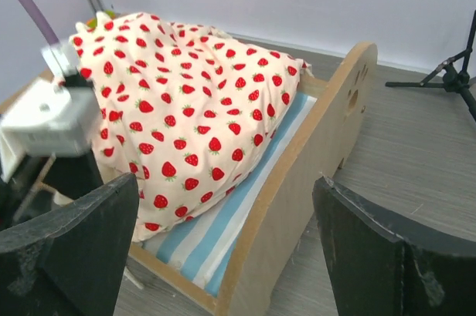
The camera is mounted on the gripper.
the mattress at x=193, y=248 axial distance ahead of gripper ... 8 cm.
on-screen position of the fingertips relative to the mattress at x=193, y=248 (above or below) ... Above.
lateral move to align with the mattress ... Left 4 cm.
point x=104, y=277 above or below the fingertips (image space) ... Below.
